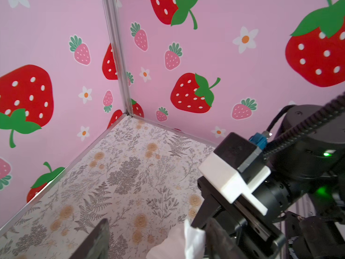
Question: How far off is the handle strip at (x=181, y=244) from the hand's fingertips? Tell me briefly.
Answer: The gap from the gripper tips to the handle strip at (x=181, y=244) is around 1.9 cm.

